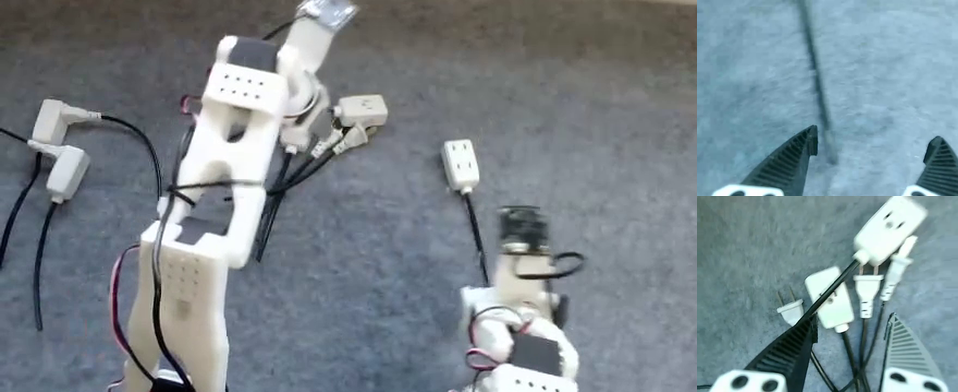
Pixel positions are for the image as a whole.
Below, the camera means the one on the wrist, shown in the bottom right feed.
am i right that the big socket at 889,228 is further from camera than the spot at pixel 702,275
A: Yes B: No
B
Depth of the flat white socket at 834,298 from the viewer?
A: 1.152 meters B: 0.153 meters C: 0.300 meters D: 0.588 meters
B
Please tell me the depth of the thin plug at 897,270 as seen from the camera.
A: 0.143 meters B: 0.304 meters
A
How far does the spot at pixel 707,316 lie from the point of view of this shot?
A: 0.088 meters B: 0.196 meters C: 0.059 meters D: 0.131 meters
B
